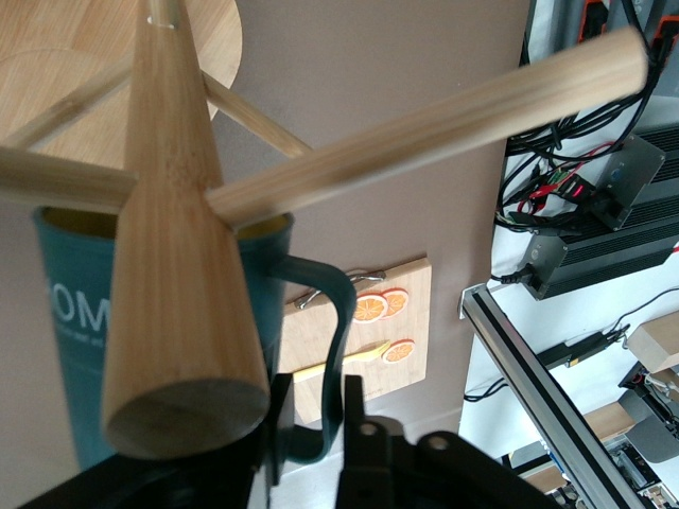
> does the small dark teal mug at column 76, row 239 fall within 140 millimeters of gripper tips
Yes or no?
Yes
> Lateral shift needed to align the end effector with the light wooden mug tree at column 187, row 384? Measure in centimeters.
1.8 centimeters to the left
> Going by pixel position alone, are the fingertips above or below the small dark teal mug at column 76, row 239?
Below
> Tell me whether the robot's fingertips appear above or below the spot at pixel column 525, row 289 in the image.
Below
